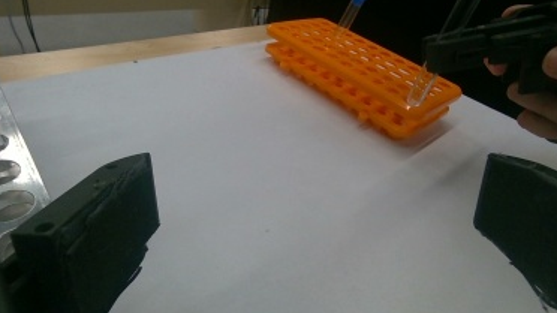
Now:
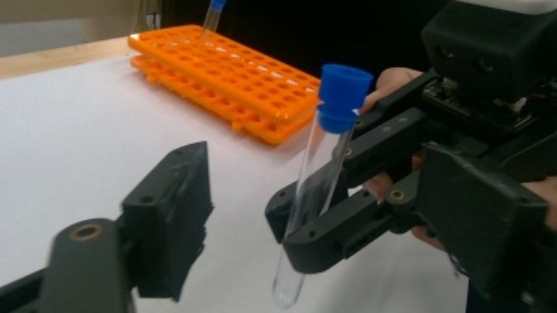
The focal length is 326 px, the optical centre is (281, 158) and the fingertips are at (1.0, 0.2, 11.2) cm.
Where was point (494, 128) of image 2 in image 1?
out of view
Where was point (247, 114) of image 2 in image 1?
[374, 106]
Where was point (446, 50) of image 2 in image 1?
out of view
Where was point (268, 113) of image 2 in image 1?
[399, 105]
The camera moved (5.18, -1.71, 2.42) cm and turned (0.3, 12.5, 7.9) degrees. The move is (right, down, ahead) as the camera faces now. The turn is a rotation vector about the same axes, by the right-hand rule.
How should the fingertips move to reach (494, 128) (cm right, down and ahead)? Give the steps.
In image 1: out of view, so can't triangulate
Depth ~ 13.0 cm
Right of the camera = (x - centre x) * depth / focal length = (494 - 281) * 13.0 / 326 = 8.5 cm
Down from the camera = (y - centre y) * depth / focal length = (128 - 158) * 13.0 / 326 = -1.2 cm
Offset = (right, down, depth) - fingertips = (8.5, -1.2, 13.0) - (1.0, 0.2, 11.2) = (7.5, -1.4, 1.8) cm
Would closing now pinch that exact spot? no
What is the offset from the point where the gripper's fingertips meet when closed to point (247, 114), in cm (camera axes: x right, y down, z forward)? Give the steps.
In image 1: (374, 106)
Lens distortion: small
Corrected for the turn = (374, 106) rotated by (-0.3, -12.5, -7.9) degrees = (293, 102)
Shift in x = 293 - 247 = 46 px
Pixels from centre = 293 - 281 = 12 px
Depth = (focal length * move right - pixels from centre * move ahead) / shift = (326 * 5.18 - 12 * 2.42) / 46 = (1688.68 - 29.04) / 46 = 1659.64 / 46 = 36.1 cm
Right of the camera = (x - centre x) * depth / focal length = (247 - 281) * 36.1 / 326 = -3.8 cm
Down from the camera = (y - centre y) * depth / focal length = (114 - 158) * 36.1 / 326 = -4.9 cm
Offset = (right, down, depth) - fingertips = (-3.8, -4.9, 36.1) - (1.0, 0.2, 11.2) = (-4.8, -5.1, 24.9) cm
Would closing now pinch that exact spot? no
